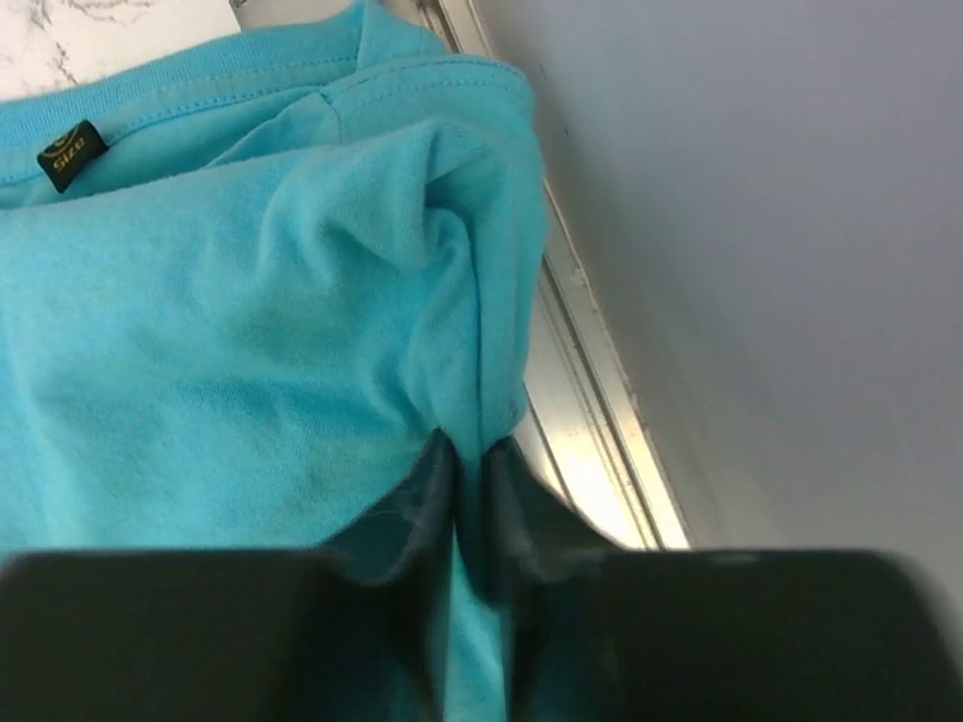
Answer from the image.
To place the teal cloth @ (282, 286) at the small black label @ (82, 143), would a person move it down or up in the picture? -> Up
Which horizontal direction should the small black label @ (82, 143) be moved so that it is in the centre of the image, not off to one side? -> Right
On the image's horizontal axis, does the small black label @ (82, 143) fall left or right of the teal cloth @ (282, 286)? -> Left
